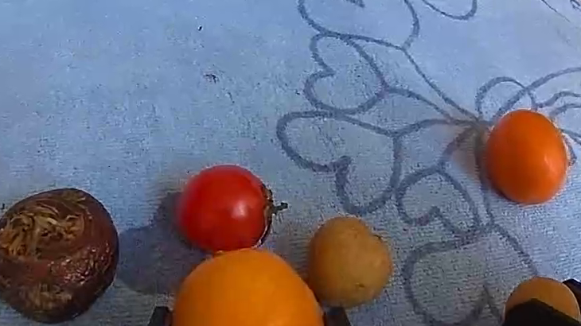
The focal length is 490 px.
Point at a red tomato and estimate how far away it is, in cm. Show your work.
Position in the image: (224, 208)
Edges: (175, 216), (272, 200)
Span in pixels = sqrt((272 - 175)**2 + (216 - 200)**2) = 98 px
Physical span ~ 3.0 cm
Distance from the camera = focal length * physical span / span in pixels = 490 * 3.0 / 98 = 15.0 cm
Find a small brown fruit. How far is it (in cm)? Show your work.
Position in the image: (348, 261)
Edges: (314, 233), (377, 296)
Span in pixels = sqrt((377 - 314)**2 + (296 - 233)**2) = 89 px
Physical span ~ 2.6 cm
Distance from the camera = focal length * physical span / span in pixels = 490 * 2.6 / 89 = 14.3 cm
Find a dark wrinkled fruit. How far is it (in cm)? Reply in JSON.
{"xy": [52, 254], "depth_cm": 12.2}
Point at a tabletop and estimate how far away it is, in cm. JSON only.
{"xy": [92, 13], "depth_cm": 21.6}
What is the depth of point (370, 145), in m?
0.19
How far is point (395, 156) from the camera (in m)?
0.19
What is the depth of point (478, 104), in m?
0.22
